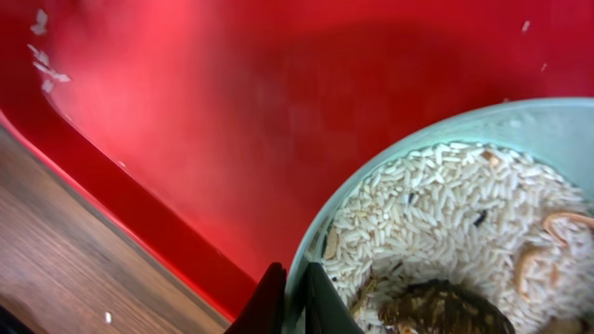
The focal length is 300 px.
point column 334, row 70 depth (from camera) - 11 cm
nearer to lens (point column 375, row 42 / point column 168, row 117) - point column 375, row 42
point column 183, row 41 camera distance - 12 cm
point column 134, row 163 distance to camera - 14 cm
